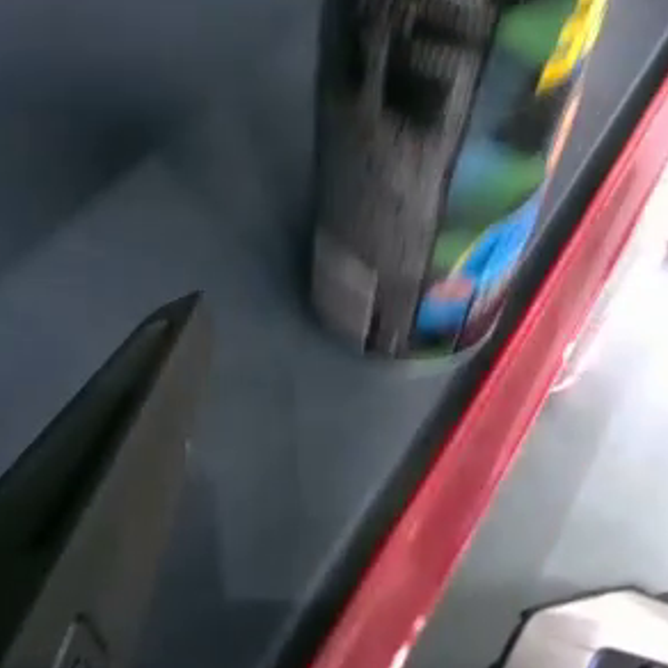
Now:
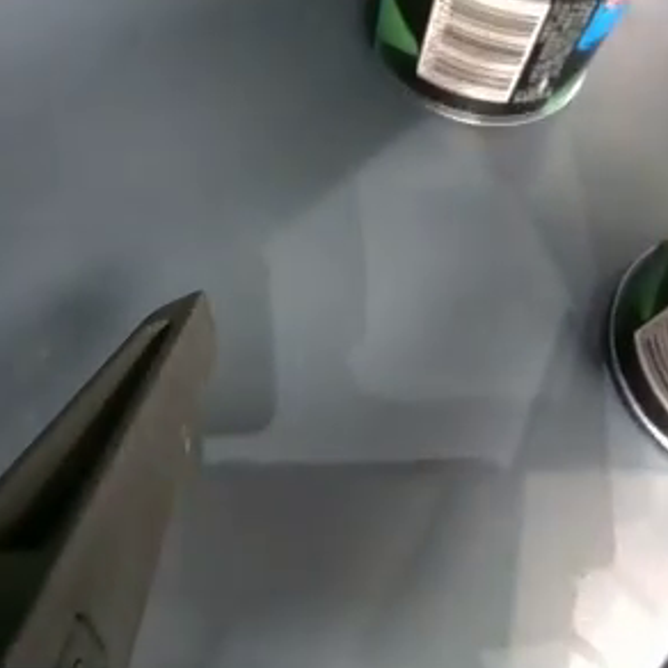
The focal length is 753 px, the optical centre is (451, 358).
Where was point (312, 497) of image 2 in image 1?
hidden
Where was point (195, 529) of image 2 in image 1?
[1, 465]
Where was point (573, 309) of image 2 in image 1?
[287, 265]
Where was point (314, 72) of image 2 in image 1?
[65, 142]
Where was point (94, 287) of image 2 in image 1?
out of view
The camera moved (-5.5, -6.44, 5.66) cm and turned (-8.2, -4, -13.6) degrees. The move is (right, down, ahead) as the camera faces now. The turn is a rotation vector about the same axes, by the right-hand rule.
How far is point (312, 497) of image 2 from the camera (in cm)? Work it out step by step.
Same point in image 1: hidden, so can't triangulate
Estimated depth: about 16.4 cm
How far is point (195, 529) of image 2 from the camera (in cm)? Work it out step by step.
Same point in image 1: (1, 465)
Lens distortion: small
With the camera's turn undone = (1, 465) rotated by (8.2, 4, 13.6) degrees = (70, 257)
Disparity in y = 257 - 529 = -272 px
Pixels from centre = 257 - 358 = -101 px
Depth = (focal length * move down - pixels from centre * move ahead) / disparity = (753 * (-6.44) - (-101) * 5.66) / (-272) = (-4849.32 - (-571.66)) / (-272) = -4277.66 / (-272) = 15.7 cm
